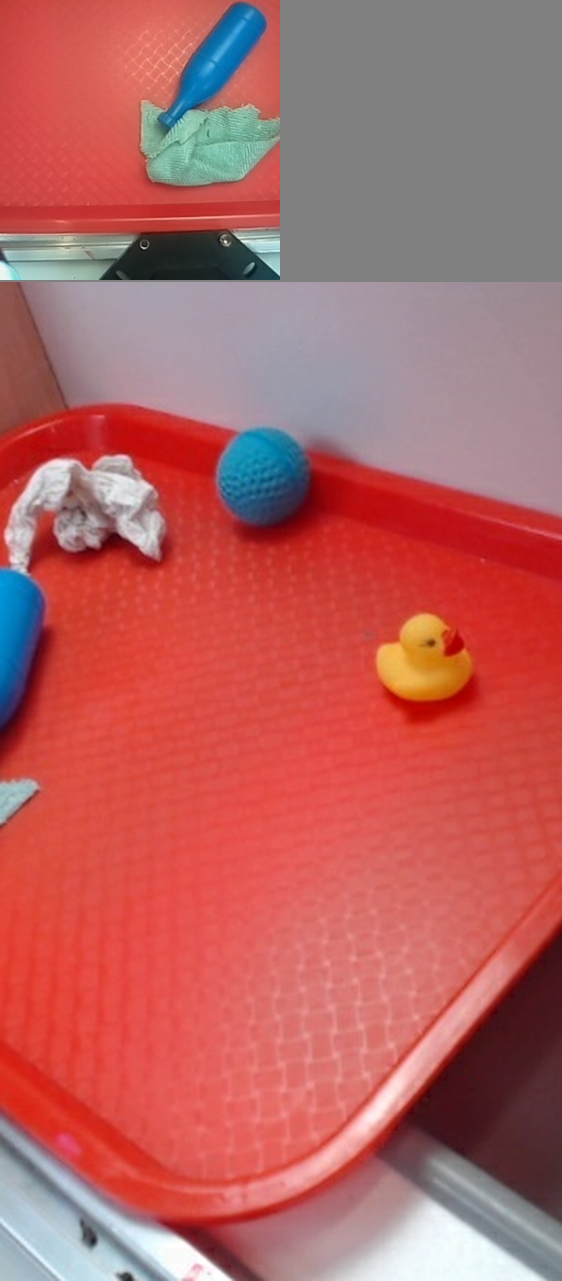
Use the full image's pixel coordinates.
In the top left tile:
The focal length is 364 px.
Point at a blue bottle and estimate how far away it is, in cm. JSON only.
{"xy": [213, 63], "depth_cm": 26.0}
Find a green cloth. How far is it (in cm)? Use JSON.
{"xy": [210, 144], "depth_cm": 26.3}
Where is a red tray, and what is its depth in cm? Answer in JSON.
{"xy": [44, 156], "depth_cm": 28.2}
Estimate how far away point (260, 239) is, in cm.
27.9
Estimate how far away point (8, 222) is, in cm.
26.6
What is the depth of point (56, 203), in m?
0.28
